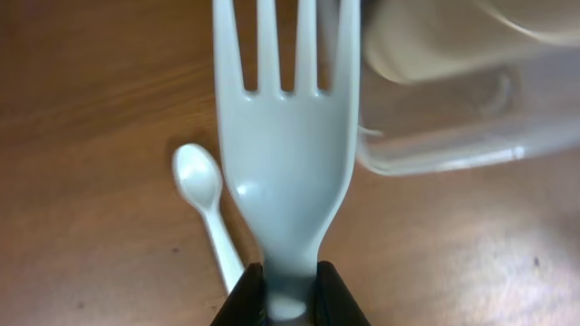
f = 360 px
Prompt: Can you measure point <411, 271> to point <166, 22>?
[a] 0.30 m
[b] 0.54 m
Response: [a] 0.30 m

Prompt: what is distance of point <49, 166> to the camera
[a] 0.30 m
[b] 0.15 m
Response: [a] 0.30 m

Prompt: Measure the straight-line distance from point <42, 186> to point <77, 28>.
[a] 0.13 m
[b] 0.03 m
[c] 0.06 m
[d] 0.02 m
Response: [a] 0.13 m

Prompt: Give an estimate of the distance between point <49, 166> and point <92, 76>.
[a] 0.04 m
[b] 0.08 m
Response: [b] 0.08 m

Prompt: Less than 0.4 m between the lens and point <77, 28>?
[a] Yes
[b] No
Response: [a] Yes

